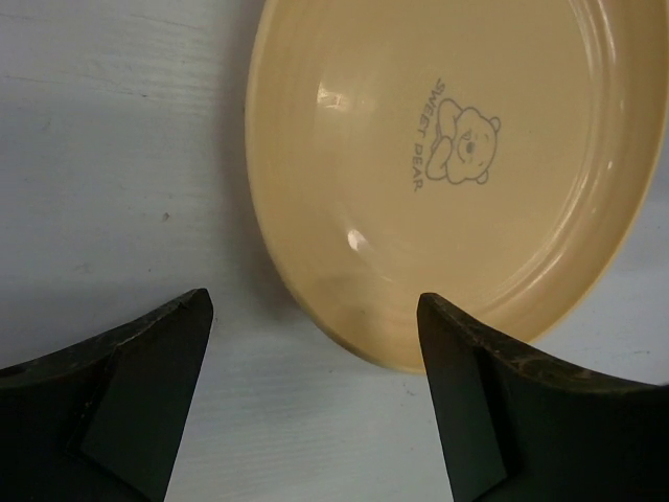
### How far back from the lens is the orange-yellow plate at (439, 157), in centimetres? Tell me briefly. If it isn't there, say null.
17.4 centimetres.

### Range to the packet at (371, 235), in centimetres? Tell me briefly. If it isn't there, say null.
null

